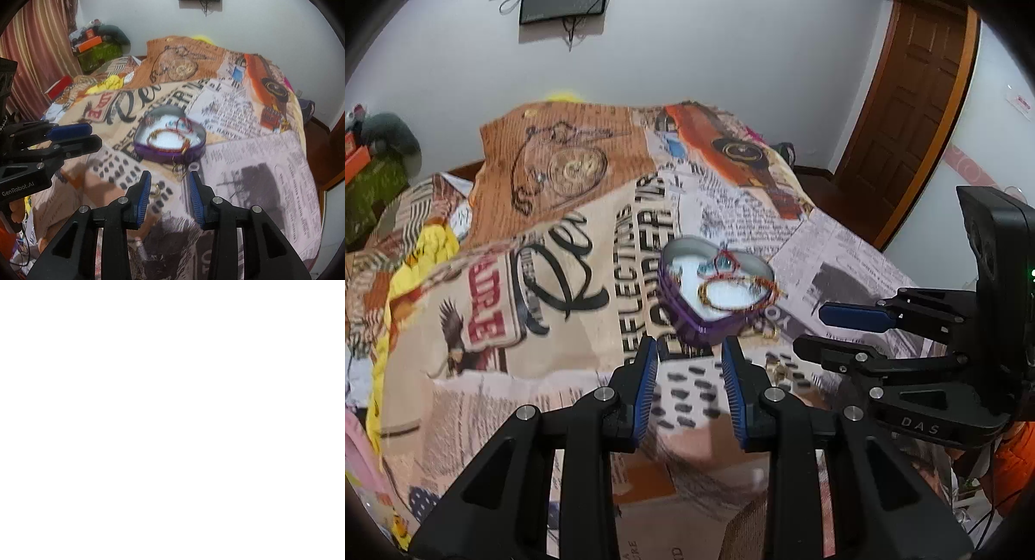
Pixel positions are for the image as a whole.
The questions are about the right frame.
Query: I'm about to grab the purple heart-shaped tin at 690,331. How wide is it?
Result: 0.103 metres
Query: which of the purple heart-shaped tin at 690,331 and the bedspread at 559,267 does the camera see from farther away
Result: the bedspread
